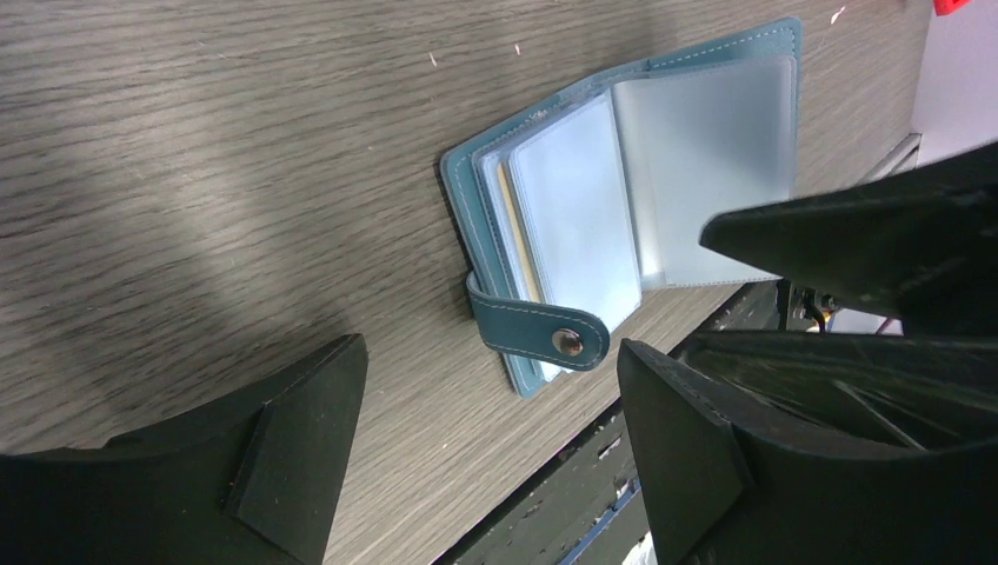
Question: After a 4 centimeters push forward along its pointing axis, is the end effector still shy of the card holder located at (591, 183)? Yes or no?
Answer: yes

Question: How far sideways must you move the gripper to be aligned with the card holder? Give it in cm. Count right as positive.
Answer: +3.8

